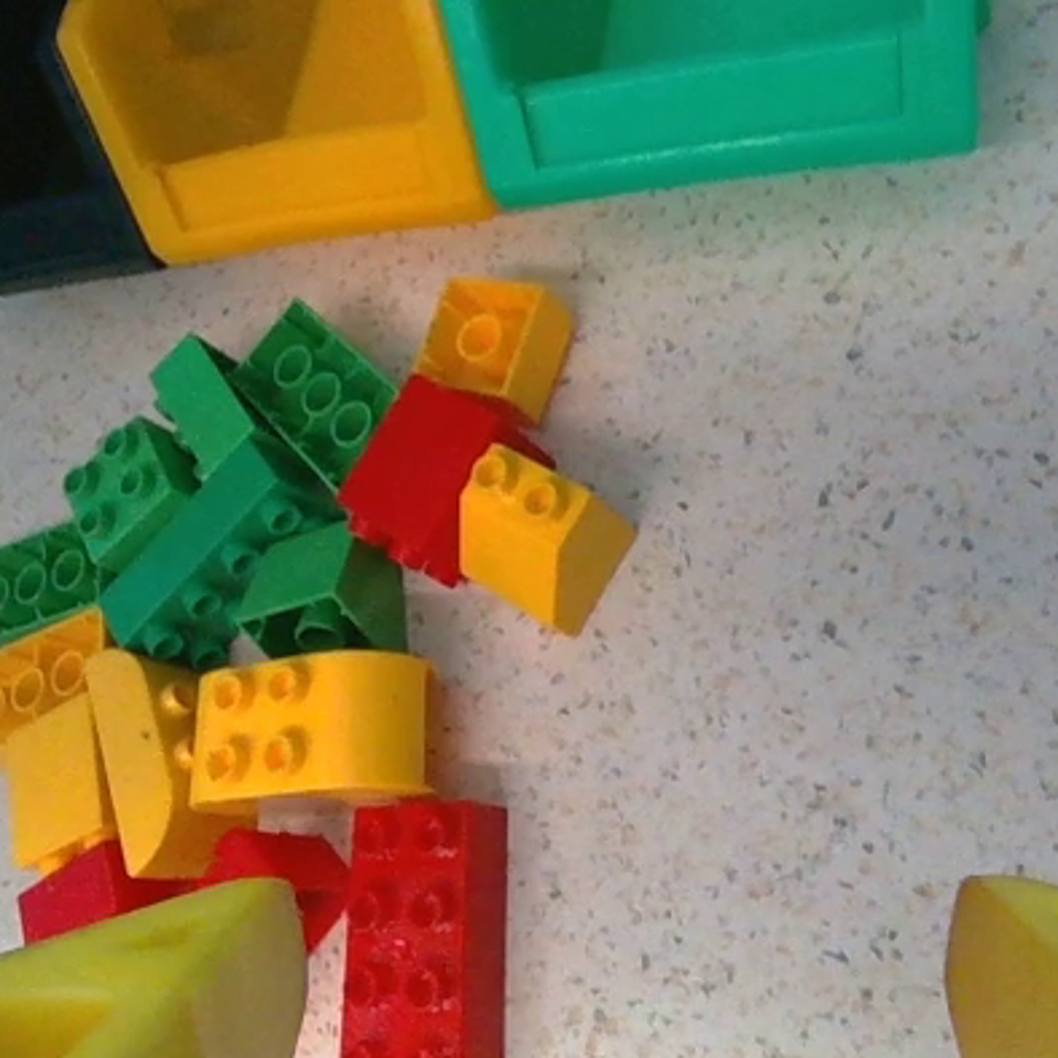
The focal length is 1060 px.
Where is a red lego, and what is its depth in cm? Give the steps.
Position in the image: (428, 900)
Endpoints: (346, 953), (502, 955)
Apparent size = √((502 − 346)² + (955 − 953)²) = 156 px
Actual size ≈ 3.5 cm
Distance = focal length × actual size / apparent size = 1060 × 3.5 / 156 = 23.8 cm
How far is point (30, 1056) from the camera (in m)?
0.07
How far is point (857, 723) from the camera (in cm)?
22.7
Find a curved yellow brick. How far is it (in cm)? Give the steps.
Position in the image: (326, 720)
Endpoints: (200, 730), (425, 722)
Apparent size = √((425 − 200)² + (730 − 722)²) = 225 px
Actual size ≈ 5.5 cm
Distance = focal length × actual size / apparent size = 1060 × 5.5 / 225 = 25.9 cm
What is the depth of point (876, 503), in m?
0.24
